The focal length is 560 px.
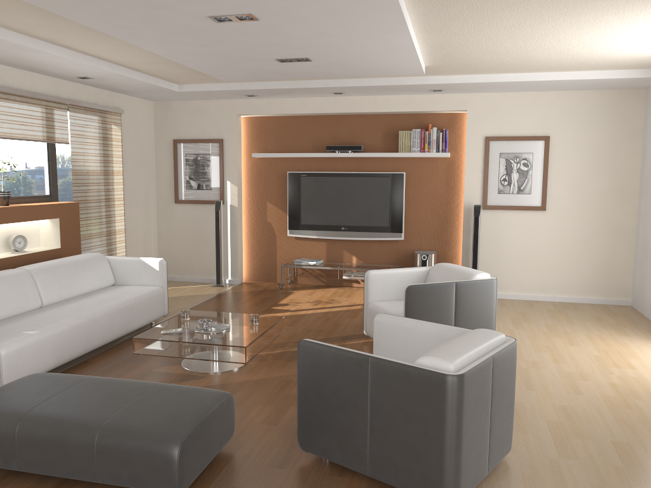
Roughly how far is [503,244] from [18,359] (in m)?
5.35

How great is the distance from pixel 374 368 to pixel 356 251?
5007 millimetres

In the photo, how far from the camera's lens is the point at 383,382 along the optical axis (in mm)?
2640

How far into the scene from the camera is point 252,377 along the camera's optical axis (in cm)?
422

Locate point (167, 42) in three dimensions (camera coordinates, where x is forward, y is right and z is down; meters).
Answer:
(4.32, -1.21, -1.54)

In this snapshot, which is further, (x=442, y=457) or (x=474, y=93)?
(x=474, y=93)

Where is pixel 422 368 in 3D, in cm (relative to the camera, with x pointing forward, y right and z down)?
(251, 43, 55)

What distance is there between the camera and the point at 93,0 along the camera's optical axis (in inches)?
129

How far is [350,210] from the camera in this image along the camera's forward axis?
7.51m

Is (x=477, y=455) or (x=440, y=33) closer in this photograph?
(x=477, y=455)

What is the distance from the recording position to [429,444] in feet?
8.24

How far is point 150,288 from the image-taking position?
5.59 metres

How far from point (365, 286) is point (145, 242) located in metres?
3.91

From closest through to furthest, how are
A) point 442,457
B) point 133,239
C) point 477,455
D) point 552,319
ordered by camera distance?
point 442,457 < point 477,455 < point 552,319 < point 133,239

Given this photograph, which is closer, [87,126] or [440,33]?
[440,33]

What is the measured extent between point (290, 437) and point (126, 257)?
329 centimetres

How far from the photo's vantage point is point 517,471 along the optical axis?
2.90 meters

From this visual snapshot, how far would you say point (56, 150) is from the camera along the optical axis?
6.33 metres

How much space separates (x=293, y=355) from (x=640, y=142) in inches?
187

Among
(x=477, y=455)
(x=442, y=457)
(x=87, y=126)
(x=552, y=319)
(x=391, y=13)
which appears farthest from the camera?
(x=87, y=126)

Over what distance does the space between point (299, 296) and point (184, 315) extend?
2.51 m

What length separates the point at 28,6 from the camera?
12.1 feet

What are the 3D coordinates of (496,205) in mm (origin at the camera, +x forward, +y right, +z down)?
(6907, 2099, -471)
